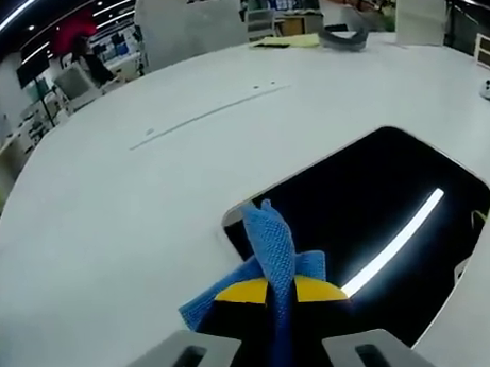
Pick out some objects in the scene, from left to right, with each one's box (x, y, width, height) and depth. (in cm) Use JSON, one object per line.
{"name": "white chair", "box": [246, 10, 30, 31], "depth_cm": 243.2}
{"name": "yellow paper", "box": [251, 34, 69, 14], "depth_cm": 75.4}

